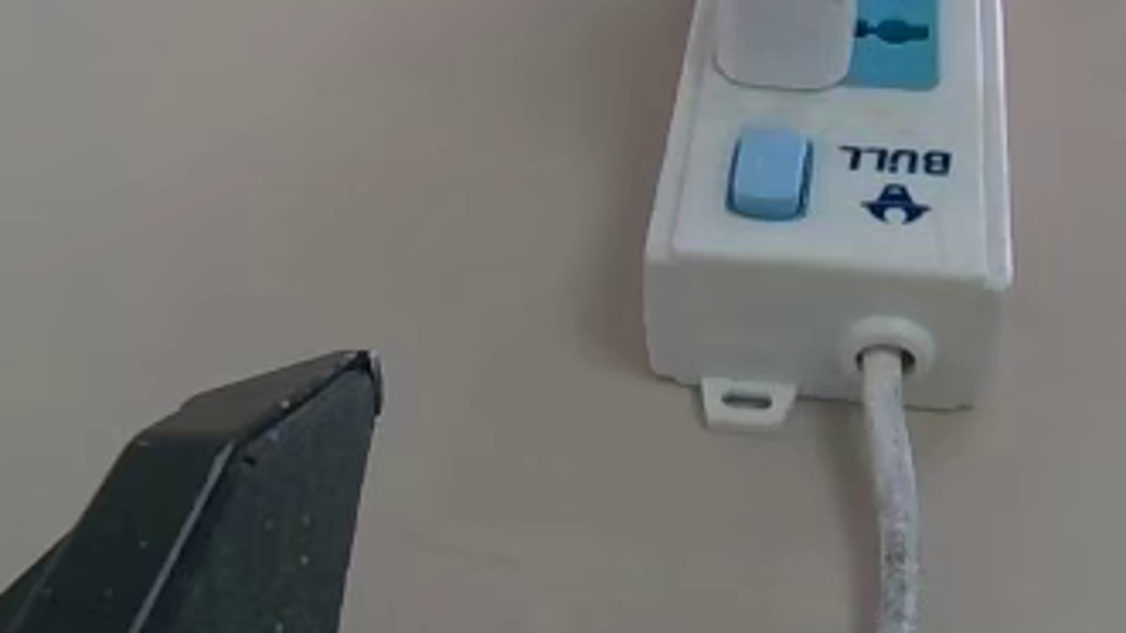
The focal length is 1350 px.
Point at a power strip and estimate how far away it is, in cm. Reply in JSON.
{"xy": [831, 222], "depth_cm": 21.3}
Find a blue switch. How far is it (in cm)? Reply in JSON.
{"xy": [770, 171], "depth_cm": 21.5}
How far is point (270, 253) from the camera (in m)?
0.258
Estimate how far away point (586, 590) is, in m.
0.209
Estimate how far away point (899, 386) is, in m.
0.220
